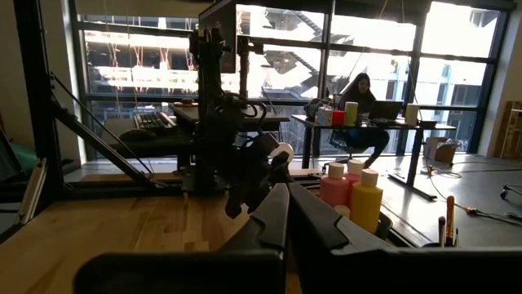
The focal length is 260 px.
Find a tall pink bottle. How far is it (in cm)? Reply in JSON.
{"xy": [334, 182], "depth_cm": 46.1}
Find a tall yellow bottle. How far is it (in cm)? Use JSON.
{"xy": [367, 196], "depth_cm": 43.0}
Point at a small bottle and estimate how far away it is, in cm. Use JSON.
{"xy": [356, 164], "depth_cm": 48.9}
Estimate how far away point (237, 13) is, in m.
1.003
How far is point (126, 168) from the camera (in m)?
0.657
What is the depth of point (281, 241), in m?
0.061
